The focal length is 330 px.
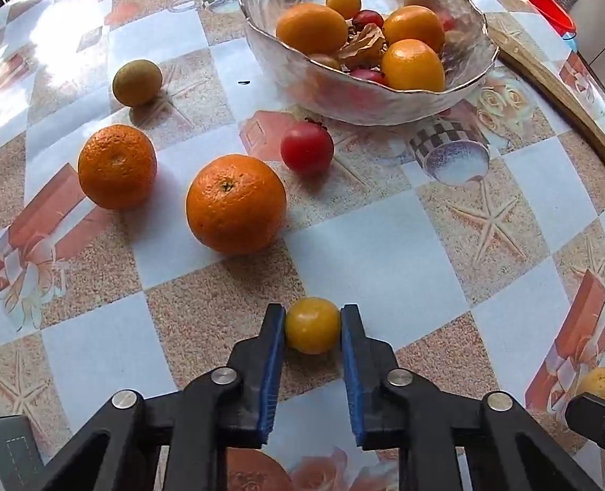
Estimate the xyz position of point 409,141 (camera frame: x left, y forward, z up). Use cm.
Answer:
(-5.5, 15.6, 5.3)

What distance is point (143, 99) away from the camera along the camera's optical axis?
5.70 inches

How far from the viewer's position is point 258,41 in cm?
11.2

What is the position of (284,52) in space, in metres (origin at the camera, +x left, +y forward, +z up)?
(0.007, 0.104, 0.070)

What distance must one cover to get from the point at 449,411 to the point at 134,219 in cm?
14.4

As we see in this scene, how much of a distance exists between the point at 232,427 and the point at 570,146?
254 mm

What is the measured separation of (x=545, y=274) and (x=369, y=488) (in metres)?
0.140

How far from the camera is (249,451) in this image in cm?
11.6

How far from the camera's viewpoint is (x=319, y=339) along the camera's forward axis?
112 millimetres

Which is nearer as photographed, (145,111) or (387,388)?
(387,388)

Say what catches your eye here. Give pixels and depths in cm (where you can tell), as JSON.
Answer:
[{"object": "glass bowl", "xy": [363, 101]}, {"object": "greenish-brown fruit", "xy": [136, 81], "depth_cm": 13.6}, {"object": "red tomato", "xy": [305, 146], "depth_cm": 13.1}, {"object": "smaller orange", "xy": [117, 165], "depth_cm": 11.4}, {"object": "patterned table", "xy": [416, 234], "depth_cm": 14.3}, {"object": "big orange", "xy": [235, 203], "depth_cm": 10.9}]

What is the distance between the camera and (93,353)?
121 mm

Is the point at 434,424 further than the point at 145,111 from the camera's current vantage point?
No

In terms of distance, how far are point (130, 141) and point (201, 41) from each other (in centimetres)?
9.7

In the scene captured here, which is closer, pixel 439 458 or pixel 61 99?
pixel 439 458

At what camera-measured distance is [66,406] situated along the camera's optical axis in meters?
0.113

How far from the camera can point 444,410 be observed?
6.6cm

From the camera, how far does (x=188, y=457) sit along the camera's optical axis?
5.2 centimetres
